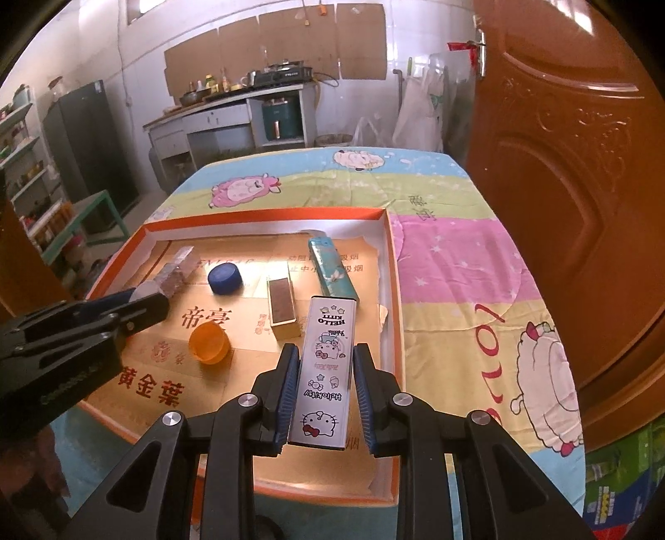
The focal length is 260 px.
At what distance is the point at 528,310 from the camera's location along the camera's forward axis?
0.177m

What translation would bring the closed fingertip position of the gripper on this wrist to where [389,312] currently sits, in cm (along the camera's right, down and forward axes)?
(4.3, -1.6, 4.9)

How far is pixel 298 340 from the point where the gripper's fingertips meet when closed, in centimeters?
5.2

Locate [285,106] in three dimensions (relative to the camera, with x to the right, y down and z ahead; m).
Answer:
(-0.262, -1.098, 1.287)

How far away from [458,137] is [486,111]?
64.1cm

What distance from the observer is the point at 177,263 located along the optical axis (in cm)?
21.8

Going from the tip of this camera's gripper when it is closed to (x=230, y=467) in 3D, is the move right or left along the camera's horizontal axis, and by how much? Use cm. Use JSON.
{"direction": "left", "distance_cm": 2.6}

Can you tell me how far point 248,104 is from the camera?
118.0 cm

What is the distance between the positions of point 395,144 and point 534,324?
1.334m

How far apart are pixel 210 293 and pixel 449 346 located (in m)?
0.201

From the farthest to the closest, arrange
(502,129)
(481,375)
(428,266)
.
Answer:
(502,129), (428,266), (481,375)

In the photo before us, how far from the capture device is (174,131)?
1296 millimetres

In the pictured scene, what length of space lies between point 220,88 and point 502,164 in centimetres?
198.2

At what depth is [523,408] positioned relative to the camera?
4.89 inches

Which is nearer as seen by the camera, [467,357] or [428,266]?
[467,357]

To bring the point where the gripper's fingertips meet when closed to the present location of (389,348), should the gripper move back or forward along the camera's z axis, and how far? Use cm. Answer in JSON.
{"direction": "forward", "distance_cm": 3.3}

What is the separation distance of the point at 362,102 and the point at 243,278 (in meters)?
1.838

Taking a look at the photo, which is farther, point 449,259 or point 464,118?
point 464,118

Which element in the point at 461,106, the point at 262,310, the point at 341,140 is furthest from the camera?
the point at 341,140

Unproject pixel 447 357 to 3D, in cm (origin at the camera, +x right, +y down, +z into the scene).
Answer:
(8.4, 5.1, 16.1)

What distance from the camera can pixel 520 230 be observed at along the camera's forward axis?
51.2cm

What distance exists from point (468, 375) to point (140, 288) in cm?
24.2

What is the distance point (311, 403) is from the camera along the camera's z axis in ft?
0.345

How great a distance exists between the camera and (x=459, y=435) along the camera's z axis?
6.3 centimetres

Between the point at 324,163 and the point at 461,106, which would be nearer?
the point at 324,163

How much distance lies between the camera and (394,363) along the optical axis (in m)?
0.143

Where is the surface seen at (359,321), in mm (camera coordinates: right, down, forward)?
(23, 27, 184)
